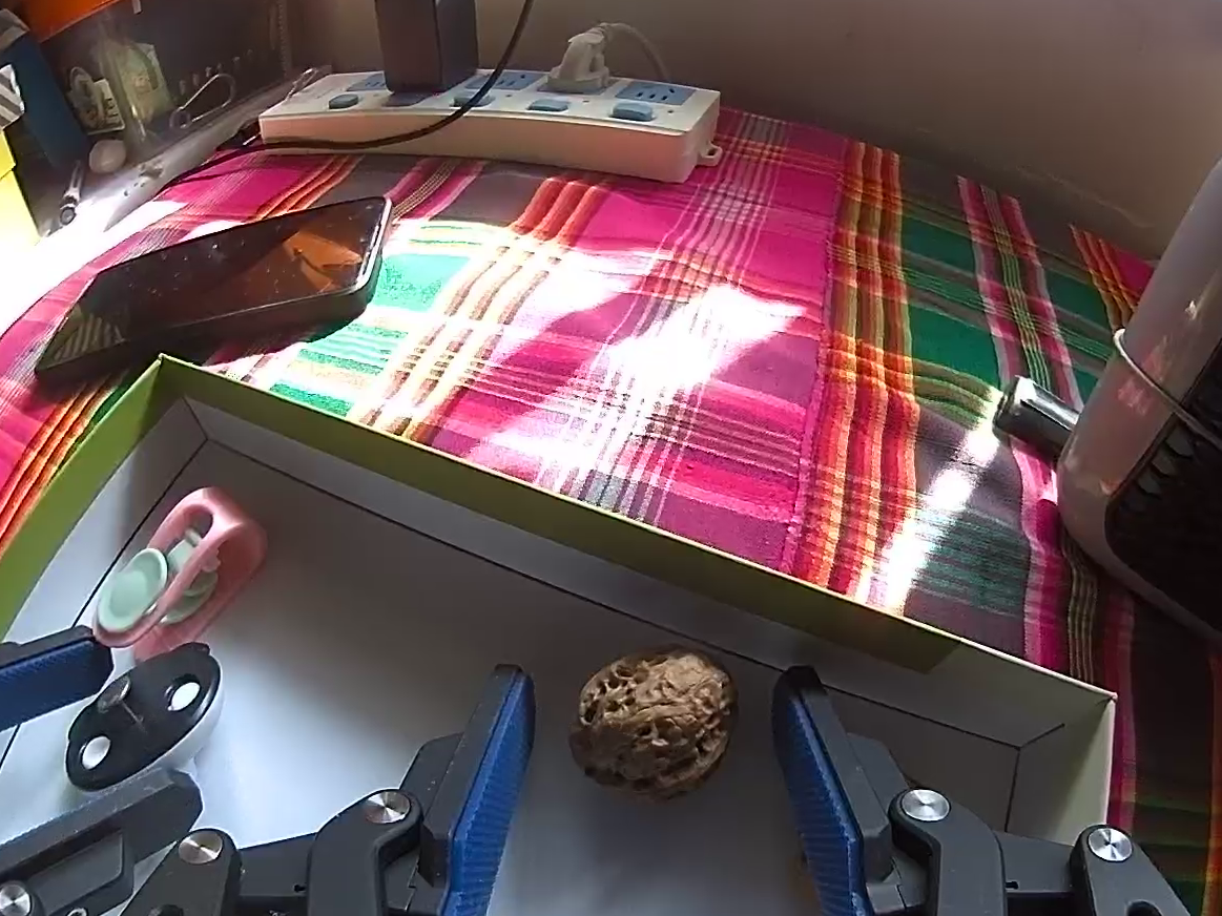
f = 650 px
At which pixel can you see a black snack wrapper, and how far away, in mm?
black snack wrapper not visible
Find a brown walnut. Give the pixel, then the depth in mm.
x=654, y=725, 100mm
